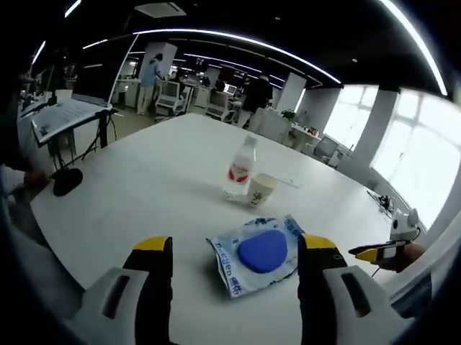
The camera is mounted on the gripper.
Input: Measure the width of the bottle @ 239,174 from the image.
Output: 1.9 in
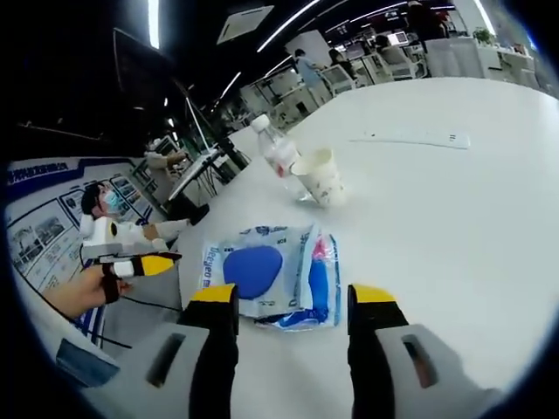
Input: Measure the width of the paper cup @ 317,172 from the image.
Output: 2.2 in
